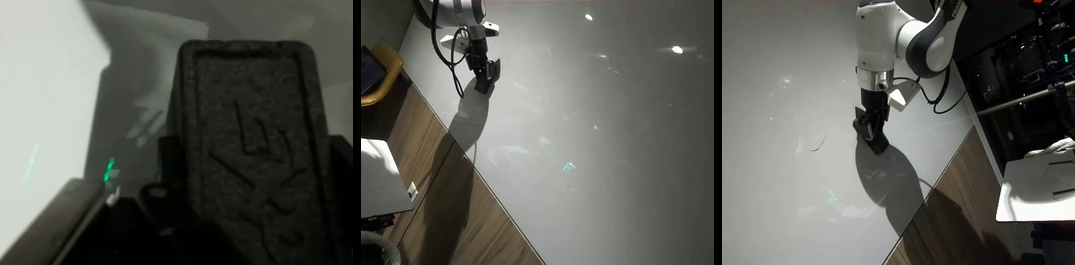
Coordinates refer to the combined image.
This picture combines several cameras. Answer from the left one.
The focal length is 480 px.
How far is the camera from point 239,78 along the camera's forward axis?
160 millimetres

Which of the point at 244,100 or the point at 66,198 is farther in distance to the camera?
the point at 244,100

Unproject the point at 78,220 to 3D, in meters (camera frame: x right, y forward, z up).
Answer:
(-0.022, 0.109, -0.020)

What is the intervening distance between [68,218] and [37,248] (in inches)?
0.47

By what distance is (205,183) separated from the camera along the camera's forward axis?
14.4 centimetres

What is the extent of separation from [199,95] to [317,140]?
4.0cm

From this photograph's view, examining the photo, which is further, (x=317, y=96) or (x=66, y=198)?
(x=317, y=96)

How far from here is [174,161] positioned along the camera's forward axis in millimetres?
143

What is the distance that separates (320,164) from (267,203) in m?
0.021

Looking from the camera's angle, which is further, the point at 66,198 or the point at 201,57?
the point at 201,57

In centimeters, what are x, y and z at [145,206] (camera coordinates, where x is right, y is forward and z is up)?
(-0.8, 11.7, -1.8)

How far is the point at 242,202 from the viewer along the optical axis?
14.2 centimetres

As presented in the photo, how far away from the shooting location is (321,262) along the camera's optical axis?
0.449 ft

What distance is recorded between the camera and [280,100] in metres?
0.157

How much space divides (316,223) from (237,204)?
2.3cm

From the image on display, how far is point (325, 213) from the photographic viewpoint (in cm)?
14.0

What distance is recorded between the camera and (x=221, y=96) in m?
0.156

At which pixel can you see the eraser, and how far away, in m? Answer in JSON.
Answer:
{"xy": [253, 97], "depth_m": 0.157}
